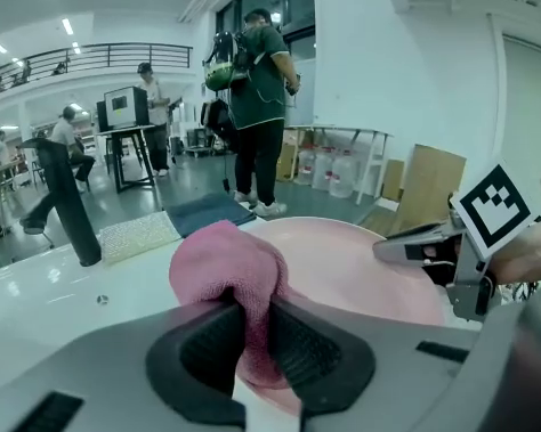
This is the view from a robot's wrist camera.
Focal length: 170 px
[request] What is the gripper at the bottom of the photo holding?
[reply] A pink cloth.
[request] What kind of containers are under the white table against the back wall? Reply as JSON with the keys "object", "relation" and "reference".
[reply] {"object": "large clear plastic bottles", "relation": "under", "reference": "white table"}
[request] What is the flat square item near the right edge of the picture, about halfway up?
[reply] It is a black and white square marker with a blocky pattern.
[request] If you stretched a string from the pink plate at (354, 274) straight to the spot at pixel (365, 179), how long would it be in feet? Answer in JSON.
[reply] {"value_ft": 5.6}
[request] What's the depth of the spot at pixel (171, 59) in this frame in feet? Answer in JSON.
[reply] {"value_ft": 12.3}
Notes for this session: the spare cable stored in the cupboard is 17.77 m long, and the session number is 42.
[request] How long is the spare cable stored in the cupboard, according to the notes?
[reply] The spare cable is 17.77 m long.
